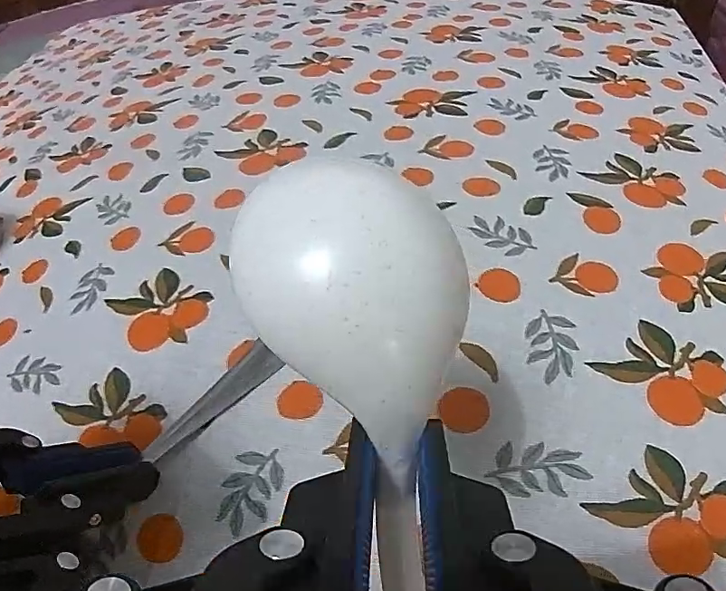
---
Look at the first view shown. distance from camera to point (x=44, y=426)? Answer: Roughly 9.1 inches.
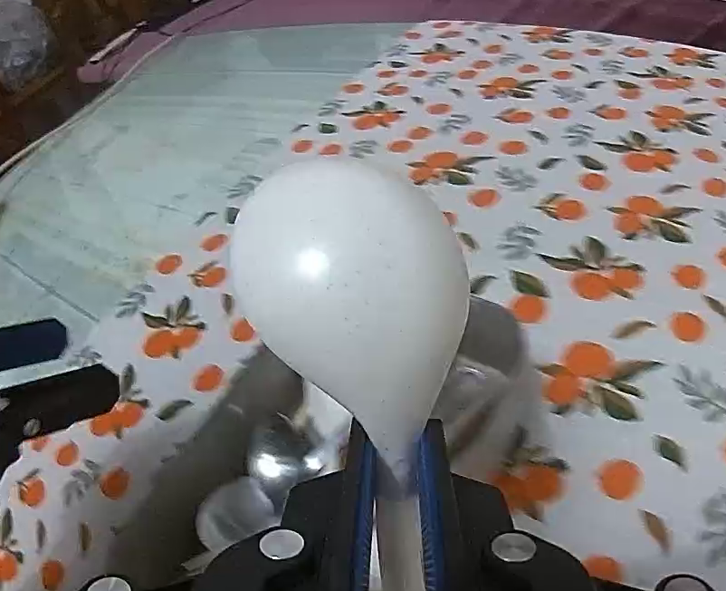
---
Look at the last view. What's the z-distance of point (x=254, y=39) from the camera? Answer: Looks like 31.1 inches.
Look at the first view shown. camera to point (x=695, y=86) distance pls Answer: The depth is 15.1 inches.
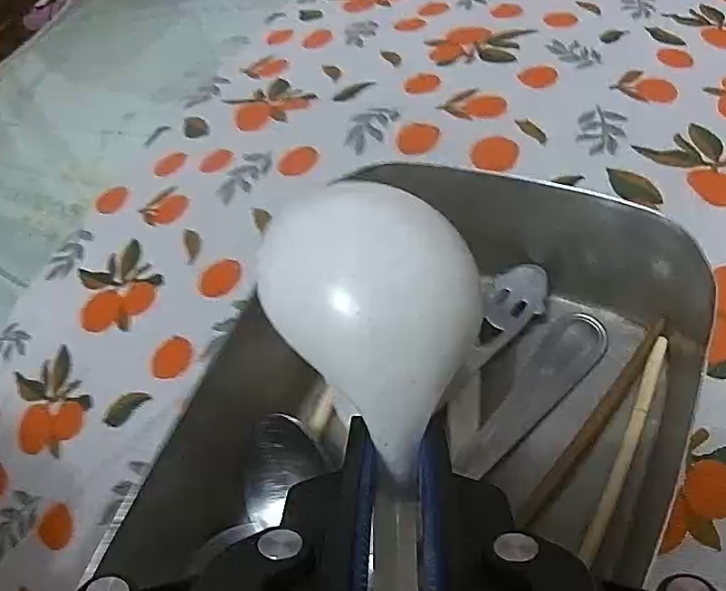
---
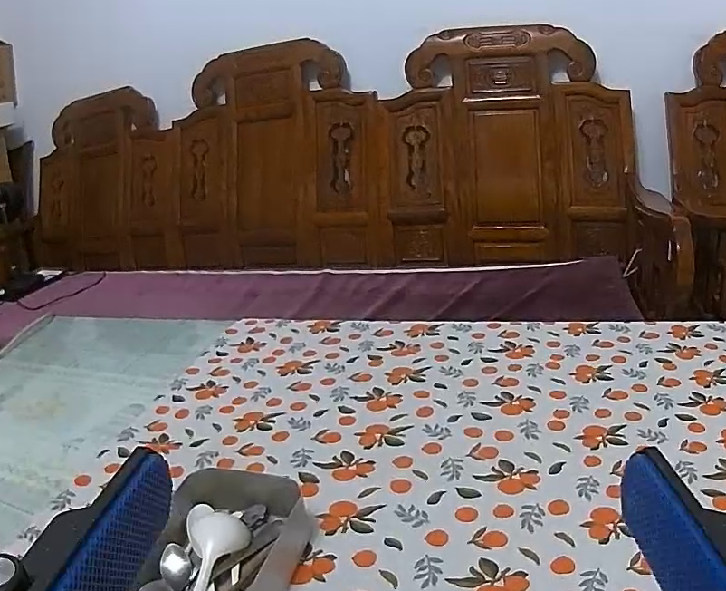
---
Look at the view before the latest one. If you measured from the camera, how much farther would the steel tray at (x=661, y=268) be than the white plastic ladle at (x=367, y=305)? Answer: The steel tray at (x=661, y=268) sits 1.1 inches further back.
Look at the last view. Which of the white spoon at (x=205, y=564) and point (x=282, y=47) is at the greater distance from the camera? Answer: That's point (x=282, y=47).
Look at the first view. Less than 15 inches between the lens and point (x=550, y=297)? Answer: Yep.
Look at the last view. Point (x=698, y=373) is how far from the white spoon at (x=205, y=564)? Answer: Best guess: 24.8 inches.
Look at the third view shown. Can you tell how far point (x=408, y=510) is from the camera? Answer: Its depth is about 4.6 inches.
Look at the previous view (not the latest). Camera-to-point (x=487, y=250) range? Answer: The camera is 7.3 inches from point (x=487, y=250).
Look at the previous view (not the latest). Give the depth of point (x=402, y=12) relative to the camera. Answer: It's roughly 13.6 inches from the lens.
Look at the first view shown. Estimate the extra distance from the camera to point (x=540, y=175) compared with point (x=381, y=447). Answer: Just about 7.8 inches.
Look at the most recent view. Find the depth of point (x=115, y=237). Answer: Approximately 72.7 inches.
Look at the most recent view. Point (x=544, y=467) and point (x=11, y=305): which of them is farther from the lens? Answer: I'd go with point (x=11, y=305).
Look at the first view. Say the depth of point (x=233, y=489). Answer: Point (x=233, y=489) sits about 8.1 inches away.
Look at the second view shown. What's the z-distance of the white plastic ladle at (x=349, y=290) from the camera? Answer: 4.6 inches from the camera.
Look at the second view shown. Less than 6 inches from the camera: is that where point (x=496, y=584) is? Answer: Yep.
